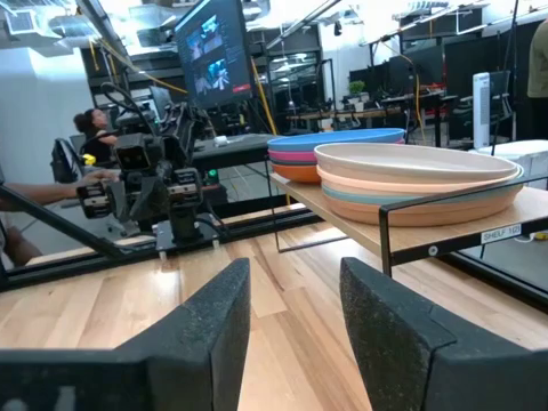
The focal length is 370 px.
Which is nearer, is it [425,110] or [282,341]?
[282,341]

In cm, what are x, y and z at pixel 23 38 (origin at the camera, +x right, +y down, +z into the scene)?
(-275.9, -184.1, 399.1)

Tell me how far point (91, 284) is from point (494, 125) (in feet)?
11.62

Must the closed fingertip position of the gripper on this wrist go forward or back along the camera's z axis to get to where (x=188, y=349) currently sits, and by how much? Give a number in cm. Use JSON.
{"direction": "back", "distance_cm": 5.2}

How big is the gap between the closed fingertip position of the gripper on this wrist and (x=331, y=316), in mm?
376

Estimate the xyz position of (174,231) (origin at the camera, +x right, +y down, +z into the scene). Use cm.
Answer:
(-20.4, 5.3, 75.0)

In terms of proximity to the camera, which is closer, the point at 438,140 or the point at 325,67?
the point at 438,140

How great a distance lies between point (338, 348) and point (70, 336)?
36.0 cm

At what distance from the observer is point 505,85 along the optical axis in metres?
3.12

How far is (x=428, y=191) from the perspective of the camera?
0.956ft

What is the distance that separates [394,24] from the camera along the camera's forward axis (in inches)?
181.08

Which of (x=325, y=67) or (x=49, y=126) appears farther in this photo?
(x=325, y=67)

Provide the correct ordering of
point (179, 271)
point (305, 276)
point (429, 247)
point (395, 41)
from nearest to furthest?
point (429, 247) < point (305, 276) < point (179, 271) < point (395, 41)

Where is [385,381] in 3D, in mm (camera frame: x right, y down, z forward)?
(23, 37, 78)

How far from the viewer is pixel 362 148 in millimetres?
436

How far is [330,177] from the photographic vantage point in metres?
0.35

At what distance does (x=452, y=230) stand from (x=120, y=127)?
0.50 m

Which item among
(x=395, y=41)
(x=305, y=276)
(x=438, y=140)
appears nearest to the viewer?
(x=305, y=276)

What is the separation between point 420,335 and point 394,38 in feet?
17.07

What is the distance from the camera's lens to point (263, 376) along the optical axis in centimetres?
37.4

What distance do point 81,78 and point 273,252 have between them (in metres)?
4.42

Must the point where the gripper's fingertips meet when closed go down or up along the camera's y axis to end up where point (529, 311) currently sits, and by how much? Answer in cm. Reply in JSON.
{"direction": "down", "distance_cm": 10.0}

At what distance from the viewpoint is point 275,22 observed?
4.60 metres

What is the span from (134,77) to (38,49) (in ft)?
3.55

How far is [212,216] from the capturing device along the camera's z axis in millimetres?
837

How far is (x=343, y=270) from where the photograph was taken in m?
0.10

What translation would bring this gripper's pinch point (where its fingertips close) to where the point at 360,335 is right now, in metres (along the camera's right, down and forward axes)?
(0.013, 0.013, -0.018)
